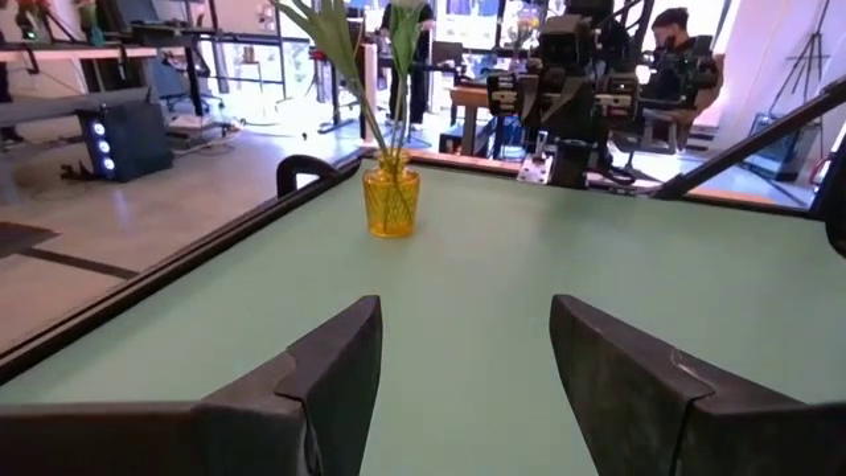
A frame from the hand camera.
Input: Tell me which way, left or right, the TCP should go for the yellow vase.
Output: To grasp the yellow vase, the jaws have to slide left.
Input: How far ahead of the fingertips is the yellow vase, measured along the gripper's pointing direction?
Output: Ignoring sideways offset, the yellow vase is ahead of the fingertips along the gripper's axis by 410 mm.
